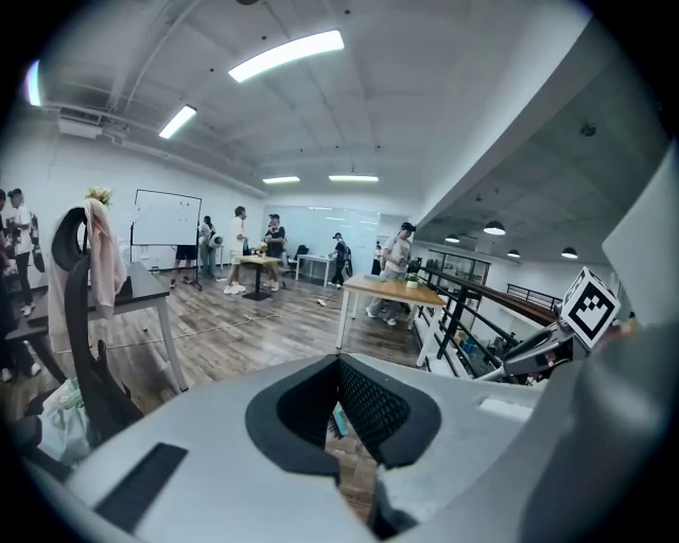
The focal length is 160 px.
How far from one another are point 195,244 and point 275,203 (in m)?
3.732

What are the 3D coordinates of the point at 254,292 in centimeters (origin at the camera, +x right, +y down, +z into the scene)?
(-167.7, 36.8, 299.2)

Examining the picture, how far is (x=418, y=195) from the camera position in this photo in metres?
4.124

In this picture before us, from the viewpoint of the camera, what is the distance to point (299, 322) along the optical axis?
213.7 centimetres

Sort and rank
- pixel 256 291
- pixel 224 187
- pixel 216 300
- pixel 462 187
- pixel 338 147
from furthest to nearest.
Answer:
pixel 224 187, pixel 338 147, pixel 256 291, pixel 216 300, pixel 462 187

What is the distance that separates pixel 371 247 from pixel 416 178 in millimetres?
2496

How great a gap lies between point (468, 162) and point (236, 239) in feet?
11.946

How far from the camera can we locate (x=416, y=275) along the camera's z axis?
5.858ft

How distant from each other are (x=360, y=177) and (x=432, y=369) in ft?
12.976

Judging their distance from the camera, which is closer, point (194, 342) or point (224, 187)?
point (194, 342)

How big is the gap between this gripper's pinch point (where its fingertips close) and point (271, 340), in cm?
180.6

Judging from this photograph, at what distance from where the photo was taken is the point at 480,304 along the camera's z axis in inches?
228.74

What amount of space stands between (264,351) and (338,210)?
452.4 centimetres

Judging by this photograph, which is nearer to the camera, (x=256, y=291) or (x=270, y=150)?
(x=256, y=291)

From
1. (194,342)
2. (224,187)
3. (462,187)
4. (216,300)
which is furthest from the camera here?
(224,187)

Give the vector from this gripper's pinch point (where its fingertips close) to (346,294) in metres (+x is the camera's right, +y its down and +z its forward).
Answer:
(0.077, 0.151, 1.471)

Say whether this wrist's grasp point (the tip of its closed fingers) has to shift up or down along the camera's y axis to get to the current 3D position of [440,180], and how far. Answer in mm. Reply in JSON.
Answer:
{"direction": "up", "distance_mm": 1655}

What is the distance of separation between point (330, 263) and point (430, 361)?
149.93 inches

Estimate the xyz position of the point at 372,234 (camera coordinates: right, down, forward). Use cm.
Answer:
(105.6, -117.8, 469.7)

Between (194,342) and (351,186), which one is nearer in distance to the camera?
(194,342)

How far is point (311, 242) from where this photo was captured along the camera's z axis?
524.0 centimetres

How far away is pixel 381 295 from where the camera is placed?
146.9 cm

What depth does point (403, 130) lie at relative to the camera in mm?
2491

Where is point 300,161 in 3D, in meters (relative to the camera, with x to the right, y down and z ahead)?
(-1.109, -3.367, 4.167)

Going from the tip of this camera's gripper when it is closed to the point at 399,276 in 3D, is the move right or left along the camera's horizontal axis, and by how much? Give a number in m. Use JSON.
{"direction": "right", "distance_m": 0.923}

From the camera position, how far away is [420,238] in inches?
254.21

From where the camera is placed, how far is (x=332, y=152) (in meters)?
3.755
